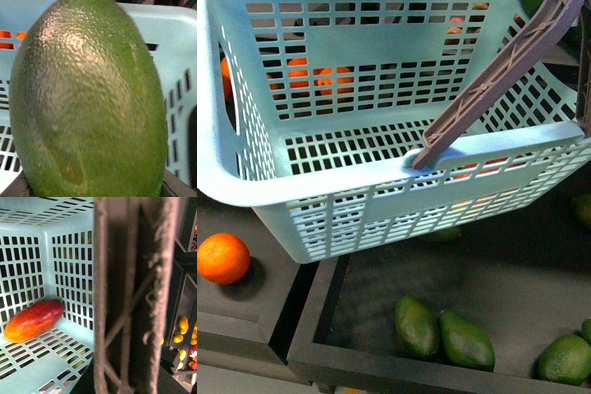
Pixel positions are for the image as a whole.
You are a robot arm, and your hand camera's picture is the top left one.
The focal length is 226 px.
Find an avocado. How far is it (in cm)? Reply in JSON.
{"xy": [86, 121], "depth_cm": 6.5}
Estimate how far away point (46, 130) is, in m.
0.07
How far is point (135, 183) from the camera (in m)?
0.07
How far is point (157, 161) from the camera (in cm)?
7.2
